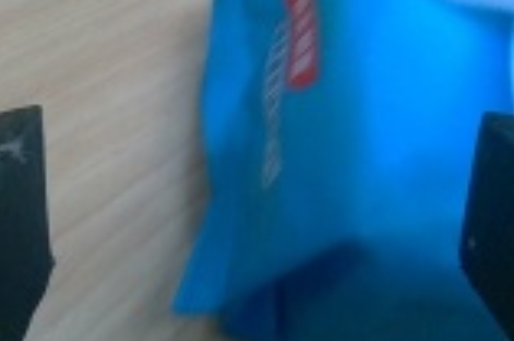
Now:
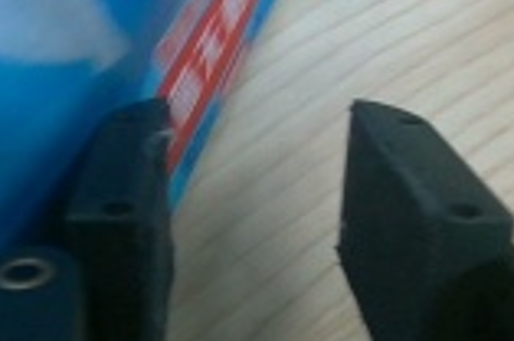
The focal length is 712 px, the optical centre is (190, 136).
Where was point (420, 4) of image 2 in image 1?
hidden
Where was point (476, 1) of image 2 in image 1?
hidden
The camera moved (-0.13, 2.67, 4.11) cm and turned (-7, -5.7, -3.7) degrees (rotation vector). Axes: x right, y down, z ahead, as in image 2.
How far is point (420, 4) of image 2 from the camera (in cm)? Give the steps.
Match in image 1: hidden, so can't triangulate
Depth ≈ 14.9 cm
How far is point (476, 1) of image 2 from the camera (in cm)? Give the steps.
Match in image 1: hidden, so can't triangulate
Depth ≈ 15.0 cm
